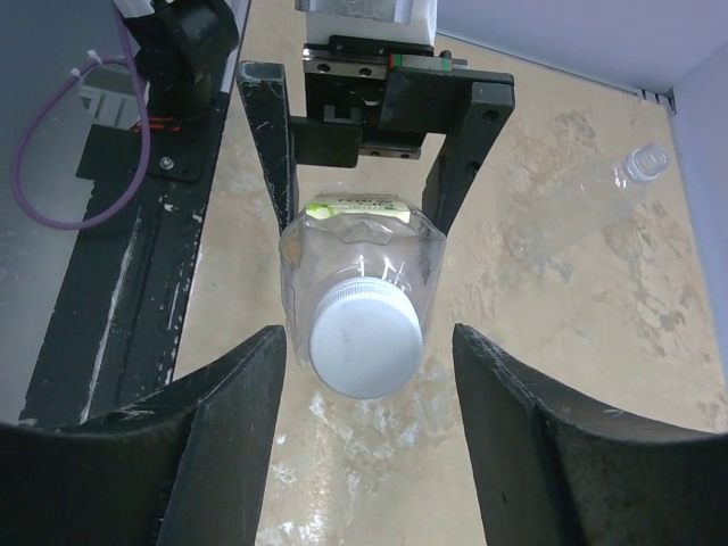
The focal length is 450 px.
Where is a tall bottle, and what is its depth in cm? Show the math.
Pixel: (603, 192)
Edge pixels: (574, 175), (602, 226)
Apparent size = √((602 − 574)² + (226 − 175)²) = 58 px
True size ≈ 6.2 cm
Depth = focal length × true size / apparent size = 450 × 6.2 / 58 = 48.1 cm
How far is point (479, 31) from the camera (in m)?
0.72
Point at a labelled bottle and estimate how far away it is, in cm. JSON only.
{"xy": [360, 255], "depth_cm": 18.4}
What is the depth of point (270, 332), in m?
0.13
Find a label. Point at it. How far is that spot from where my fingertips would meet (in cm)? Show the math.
Where the fingertips would meet: at (368, 333), depth ≈ 14.9 cm
Label: at (327, 205), depth ≈ 21.7 cm
Ahead = object depth − fingertip depth = 21.7 − 14.9 = 6.8 cm
Right of the fingertips ≈ -2.1 cm
Down from the fingertips ≈ -5.4 cm
Straight-line distance = √(ahead² + right² + down²) = √(6.8² + (-2.1)² + (-5.4)²) = 8.9 cm
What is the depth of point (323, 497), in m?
0.42
